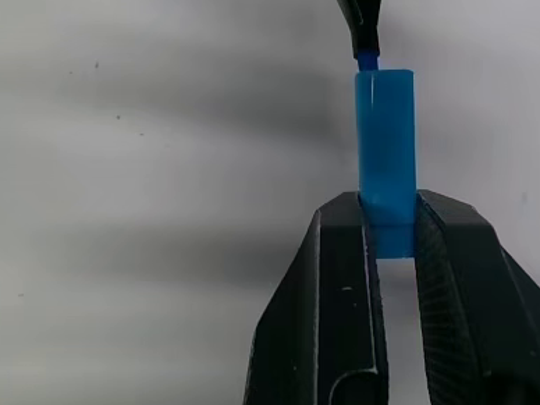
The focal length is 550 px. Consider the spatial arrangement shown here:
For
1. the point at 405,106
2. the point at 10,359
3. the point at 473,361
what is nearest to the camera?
the point at 473,361

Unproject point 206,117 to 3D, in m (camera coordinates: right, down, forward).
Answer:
(-0.018, -0.024, 0.158)

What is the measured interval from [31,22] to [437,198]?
114 millimetres

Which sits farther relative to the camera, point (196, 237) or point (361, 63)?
point (196, 237)

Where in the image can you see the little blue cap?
[383, 149]

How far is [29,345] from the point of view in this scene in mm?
131

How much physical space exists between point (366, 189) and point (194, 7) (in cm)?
9.5

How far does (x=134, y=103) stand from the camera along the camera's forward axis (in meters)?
0.15

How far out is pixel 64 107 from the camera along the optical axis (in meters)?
0.14

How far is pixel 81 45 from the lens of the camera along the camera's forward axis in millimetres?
148

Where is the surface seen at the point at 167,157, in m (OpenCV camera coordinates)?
(-0.028, -0.012, 0.152)

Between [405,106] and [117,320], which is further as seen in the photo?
[117,320]

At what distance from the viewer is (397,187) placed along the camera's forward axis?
96mm

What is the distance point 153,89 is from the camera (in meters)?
0.15

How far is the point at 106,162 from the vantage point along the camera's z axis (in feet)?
0.48

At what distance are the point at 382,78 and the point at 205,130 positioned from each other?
0.237ft

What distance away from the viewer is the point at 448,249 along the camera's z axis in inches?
2.86

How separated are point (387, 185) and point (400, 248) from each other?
0.01m
